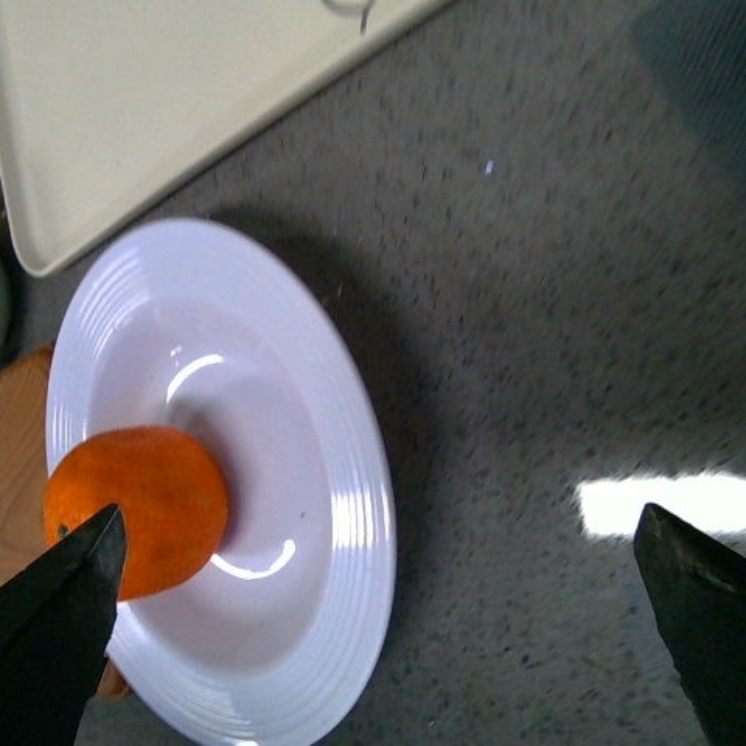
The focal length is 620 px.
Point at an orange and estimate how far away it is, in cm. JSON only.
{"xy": [151, 470], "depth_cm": 25.5}
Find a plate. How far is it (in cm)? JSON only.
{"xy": [193, 333], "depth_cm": 28.0}
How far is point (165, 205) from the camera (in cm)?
30.2
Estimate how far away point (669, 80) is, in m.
0.155
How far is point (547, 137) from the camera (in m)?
0.180
